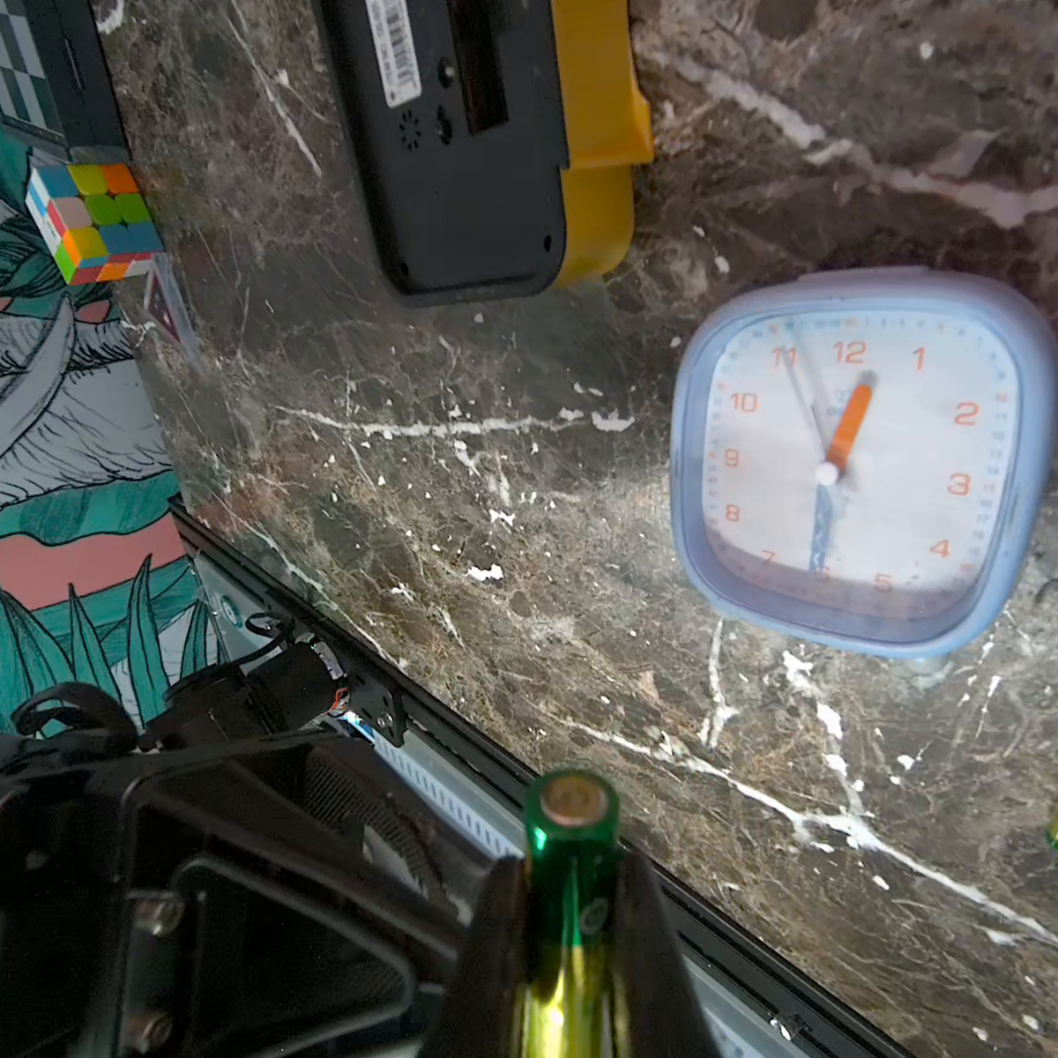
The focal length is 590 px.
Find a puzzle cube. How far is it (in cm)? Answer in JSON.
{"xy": [89, 211], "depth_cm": 40.6}
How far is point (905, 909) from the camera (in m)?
0.253
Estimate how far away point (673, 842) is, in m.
0.338
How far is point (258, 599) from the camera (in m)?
0.614
